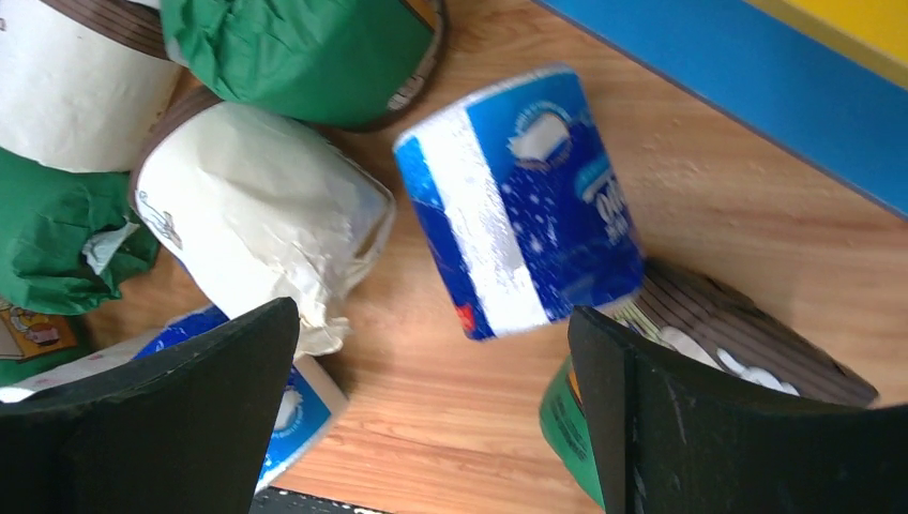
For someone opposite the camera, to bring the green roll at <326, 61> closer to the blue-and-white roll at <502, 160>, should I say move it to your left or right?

left

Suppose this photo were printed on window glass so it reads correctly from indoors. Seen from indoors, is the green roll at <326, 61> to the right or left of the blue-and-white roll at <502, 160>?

left

